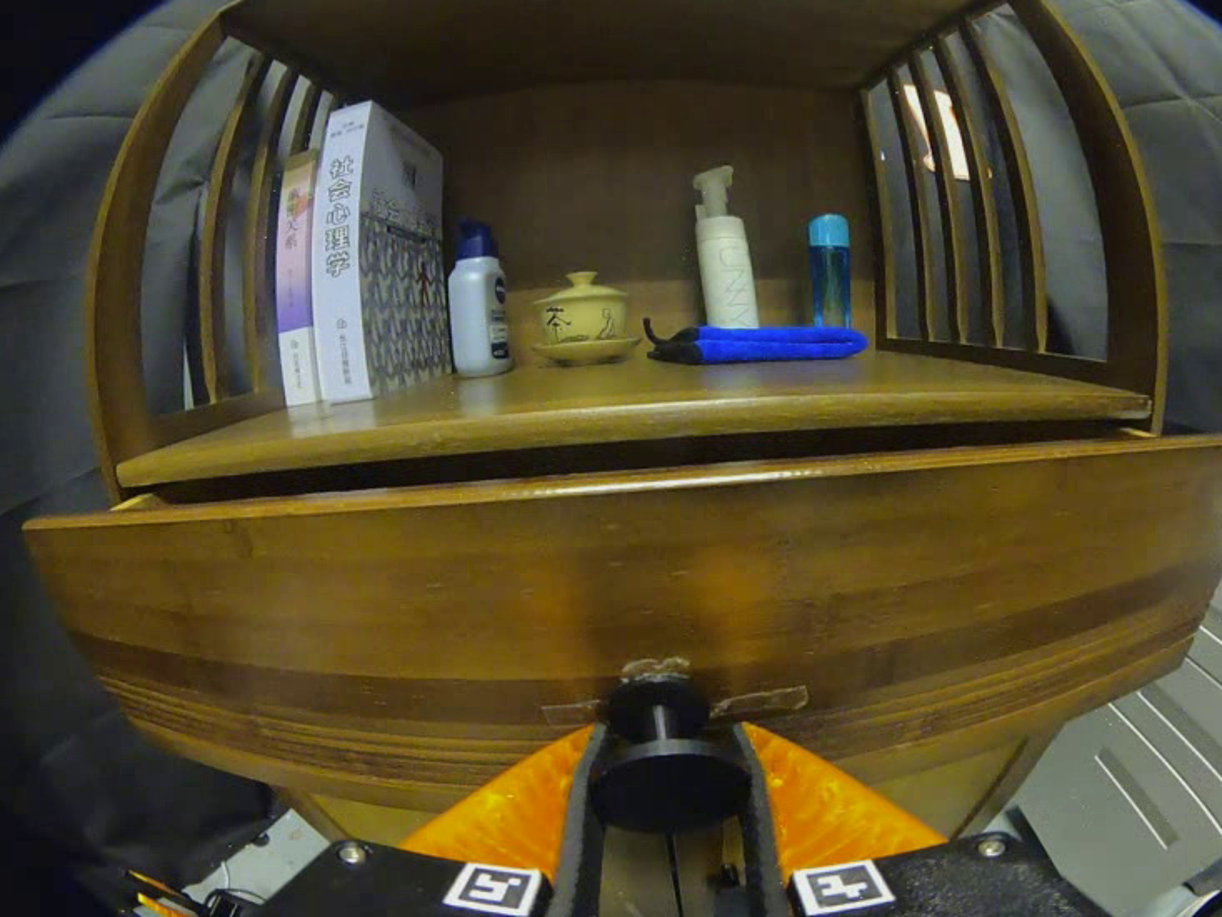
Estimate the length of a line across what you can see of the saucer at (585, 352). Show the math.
Real size ≈ 7.0 cm
Opposite edges: (541, 354), (634, 347)
Size in pixels = √((634 − 541)² + (354 − 347)²) = 93 px
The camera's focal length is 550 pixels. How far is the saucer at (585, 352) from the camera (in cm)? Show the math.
Distance from the camera = focal length × real size / size in pixels = 550 × 7.0 / 93 = 41.4 cm
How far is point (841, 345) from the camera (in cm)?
35.7
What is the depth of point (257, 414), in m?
0.297
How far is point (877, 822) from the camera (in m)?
0.082
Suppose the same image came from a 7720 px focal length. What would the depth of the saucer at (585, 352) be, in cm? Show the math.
Distance from the camera = focal length × real size / size in pixels = 7720 × 7.0 / 93 = 581.1 cm
